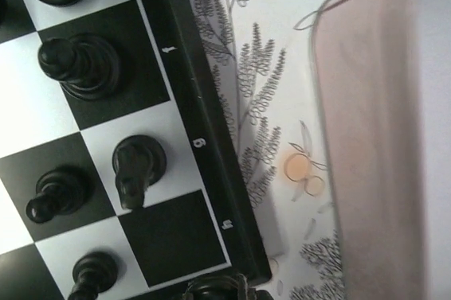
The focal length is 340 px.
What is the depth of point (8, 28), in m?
0.102
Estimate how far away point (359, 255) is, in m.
0.153
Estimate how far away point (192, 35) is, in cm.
10.7
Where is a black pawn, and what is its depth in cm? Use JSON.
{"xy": [78, 60], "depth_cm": 7.9}
